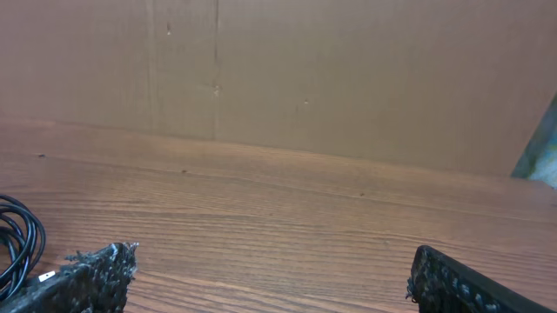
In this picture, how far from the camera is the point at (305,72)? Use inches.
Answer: roughly 22.5 inches
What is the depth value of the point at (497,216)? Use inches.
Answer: roughly 18.4 inches
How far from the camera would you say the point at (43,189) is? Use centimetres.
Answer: roughly 41.7 centimetres
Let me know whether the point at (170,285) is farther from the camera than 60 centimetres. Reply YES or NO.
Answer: NO
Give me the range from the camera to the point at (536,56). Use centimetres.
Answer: roughly 52.2 centimetres
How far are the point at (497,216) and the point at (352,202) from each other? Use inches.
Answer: roughly 9.6 inches
